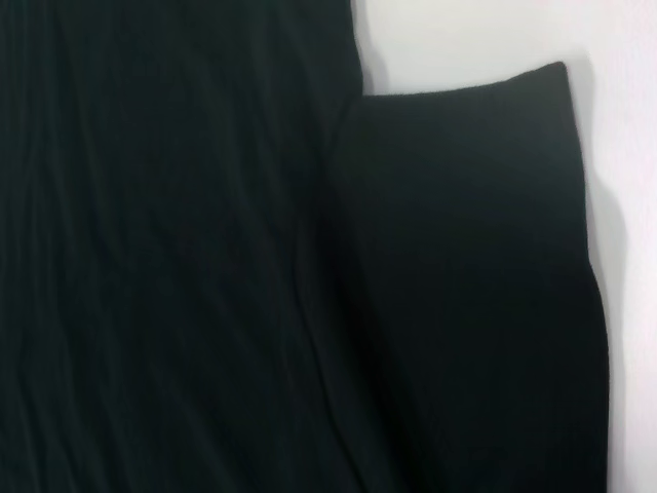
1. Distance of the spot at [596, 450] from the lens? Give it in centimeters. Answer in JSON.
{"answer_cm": 18.4}
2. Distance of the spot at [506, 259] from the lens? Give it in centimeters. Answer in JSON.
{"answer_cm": 20.9}
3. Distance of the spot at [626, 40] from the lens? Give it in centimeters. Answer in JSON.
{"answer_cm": 20.0}
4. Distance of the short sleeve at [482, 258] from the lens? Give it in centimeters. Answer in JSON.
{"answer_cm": 21.4}
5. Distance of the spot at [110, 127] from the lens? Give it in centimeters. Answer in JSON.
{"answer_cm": 35.5}
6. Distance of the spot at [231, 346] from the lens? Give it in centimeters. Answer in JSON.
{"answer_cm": 27.3}
